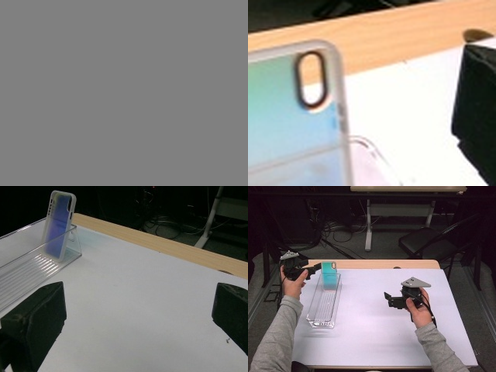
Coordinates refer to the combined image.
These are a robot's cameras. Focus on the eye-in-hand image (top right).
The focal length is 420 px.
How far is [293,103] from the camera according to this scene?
0.672 ft

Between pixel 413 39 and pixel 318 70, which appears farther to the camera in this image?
pixel 413 39

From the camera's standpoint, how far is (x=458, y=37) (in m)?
0.523

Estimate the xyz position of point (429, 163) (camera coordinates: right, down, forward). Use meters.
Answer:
(0.042, 0.054, 0.344)

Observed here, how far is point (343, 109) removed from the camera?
0.724ft

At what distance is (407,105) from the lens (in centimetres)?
38.2

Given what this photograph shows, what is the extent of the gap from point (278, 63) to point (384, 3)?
2.534 ft

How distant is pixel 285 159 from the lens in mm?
209

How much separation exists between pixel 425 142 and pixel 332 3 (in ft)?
3.770

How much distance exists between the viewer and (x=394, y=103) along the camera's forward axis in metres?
0.379

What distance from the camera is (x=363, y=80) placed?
1.274 ft

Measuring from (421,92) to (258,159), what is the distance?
22.6cm

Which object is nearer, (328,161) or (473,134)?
(473,134)

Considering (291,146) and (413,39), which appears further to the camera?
(413,39)

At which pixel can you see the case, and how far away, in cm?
(278, 159), 20.6 cm

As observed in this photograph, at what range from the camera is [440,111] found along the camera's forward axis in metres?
0.389

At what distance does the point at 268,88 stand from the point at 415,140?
186 mm

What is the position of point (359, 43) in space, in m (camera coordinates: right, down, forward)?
(-0.015, -0.053, 0.458)
